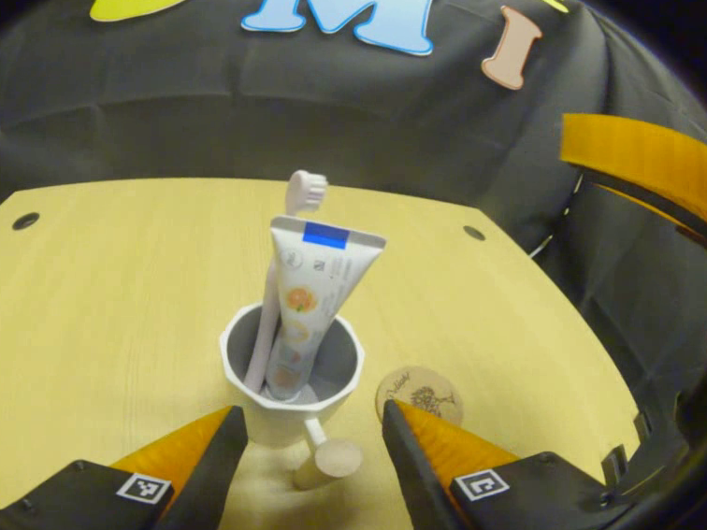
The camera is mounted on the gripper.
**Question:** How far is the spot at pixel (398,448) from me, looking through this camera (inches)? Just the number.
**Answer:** 4.2

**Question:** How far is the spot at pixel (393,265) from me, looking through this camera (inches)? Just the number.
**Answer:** 18.2

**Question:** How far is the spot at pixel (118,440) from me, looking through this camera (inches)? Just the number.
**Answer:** 5.7

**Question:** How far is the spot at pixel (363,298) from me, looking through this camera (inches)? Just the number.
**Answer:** 15.0

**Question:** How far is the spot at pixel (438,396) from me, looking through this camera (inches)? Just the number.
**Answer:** 11.4

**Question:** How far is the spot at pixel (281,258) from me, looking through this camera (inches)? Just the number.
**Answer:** 5.5

